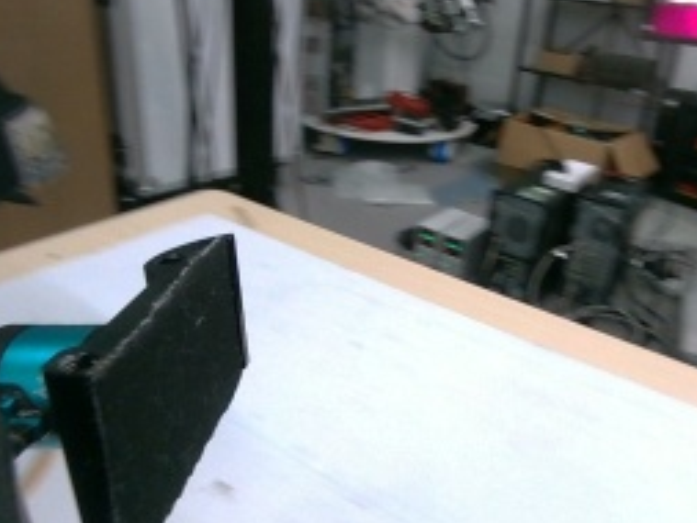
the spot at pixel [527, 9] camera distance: 2.93 m
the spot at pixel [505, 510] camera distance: 0.33 m
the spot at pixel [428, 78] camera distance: 3.46 m
